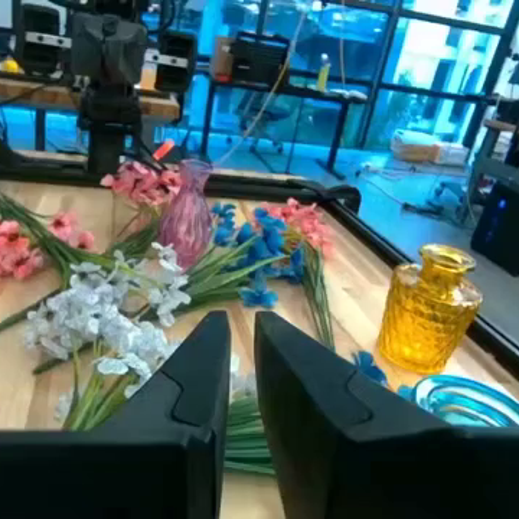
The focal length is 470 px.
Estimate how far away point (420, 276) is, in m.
0.39
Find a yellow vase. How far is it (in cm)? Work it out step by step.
Position in the image: (434, 297)
Opposite edges: (417, 370), (446, 247)
Apparent span = √((446 - 417)² + (370 - 247)²) = 126 px
Real span ≈ 10.7 cm
Distance from the camera = focal length · real span / apparent span = 470 · 10.7 / 126 = 39.9 cm
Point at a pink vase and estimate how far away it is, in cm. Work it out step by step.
Position in the image: (185, 232)
Opposite edges: (177, 255), (207, 165)
Apparent span = √((207 - 177)² + (255 - 165)²) = 95 px
Real span ≈ 10.1 cm
Distance from the camera = focal length · real span / apparent span = 470 · 10.1 / 95 = 50.0 cm
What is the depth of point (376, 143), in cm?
475.6
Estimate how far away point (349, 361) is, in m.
0.40
